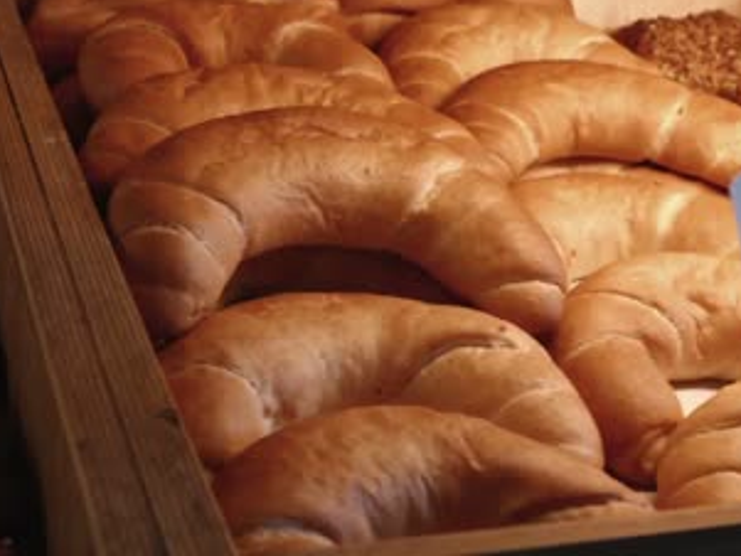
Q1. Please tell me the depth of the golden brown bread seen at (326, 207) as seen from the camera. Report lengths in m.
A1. 0.862

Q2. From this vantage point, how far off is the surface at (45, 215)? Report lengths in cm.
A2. 80.8

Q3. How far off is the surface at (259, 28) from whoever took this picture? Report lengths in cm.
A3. 102.3

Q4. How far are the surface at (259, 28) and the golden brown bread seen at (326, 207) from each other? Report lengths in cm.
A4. 17.9

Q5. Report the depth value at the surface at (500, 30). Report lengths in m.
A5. 1.054

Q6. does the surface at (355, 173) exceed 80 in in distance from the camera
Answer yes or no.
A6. no

